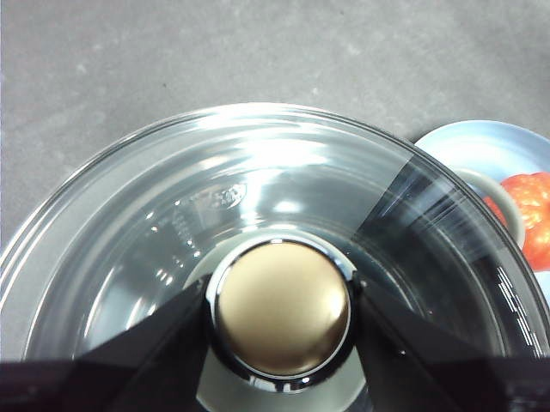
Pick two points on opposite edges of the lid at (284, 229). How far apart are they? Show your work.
Real span ≈ 20.1 cm
Endpoints: (19, 231), (503, 229)
Apparent span = √((503 − 19)² + (231 − 229)²) = 484 px
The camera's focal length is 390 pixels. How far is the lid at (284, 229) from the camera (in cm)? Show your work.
Depth = focal length × real span / apparent span = 390 × 20.1 / 484 = 16.2 cm
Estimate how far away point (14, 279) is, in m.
0.145
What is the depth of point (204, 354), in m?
0.111
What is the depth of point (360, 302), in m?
0.110
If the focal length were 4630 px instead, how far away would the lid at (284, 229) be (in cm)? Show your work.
Depth = focal length × real span / apparent span = 4630 × 20.1 / 484 = 192.3 cm
